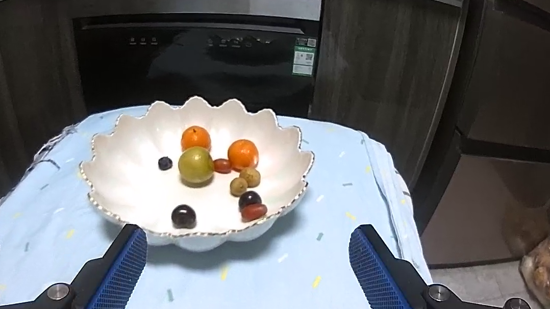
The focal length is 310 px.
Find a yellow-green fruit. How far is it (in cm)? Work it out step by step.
Pixel: (196, 170)
Endpoints: (192, 147), (199, 184)
Size in the image = √((199 - 192)² + (184 - 147)²) = 38 px
Actual size ≈ 4.9 cm
Depth = focal length · actual size / size in the image = 310 · 4.9 / 38 = 40.0 cm
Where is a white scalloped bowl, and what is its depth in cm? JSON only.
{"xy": [131, 190], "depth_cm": 38.7}
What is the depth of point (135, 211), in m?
0.355
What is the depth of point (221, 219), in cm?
35.9
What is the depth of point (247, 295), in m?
0.280
